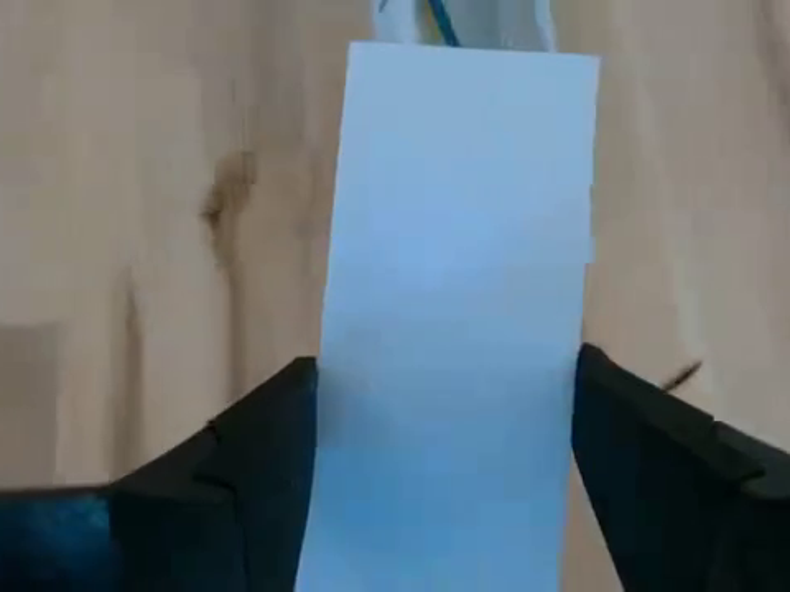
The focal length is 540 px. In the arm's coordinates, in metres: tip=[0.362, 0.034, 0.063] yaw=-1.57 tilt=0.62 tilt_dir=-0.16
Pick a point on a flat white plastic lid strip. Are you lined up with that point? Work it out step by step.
Flat white plastic lid strip: pixel (456, 280)
Spot straight below the gripper: (447, 388)
Error right in the picture ~ -0.003 m
Error up in the picture ~ 0.016 m
Picture right, in the arm's axes = (cos(yaw), sin(yaw)) = (cos(-1.57), sin(-1.57)) = (0.001, -1.000)
Picture up, in the arm's axes = (-sin(yaw), cos(yaw)) = (1.000, 0.001)
Move = error right * picture right + error up * picture up = -0.003 * (0.001, -1.000) + 0.016 * (1.000, 0.001) = (0.016, 0.003) m
Target = tip + move = (0.362, 0.034) + (0.016, 0.003) = (0.378, 0.037) m
Distance to move = sqrt(0.016**2 + 0.003**2) = 0.016 m
Lined up (within 0.02 m)? 0.016 < 0.02, so yes
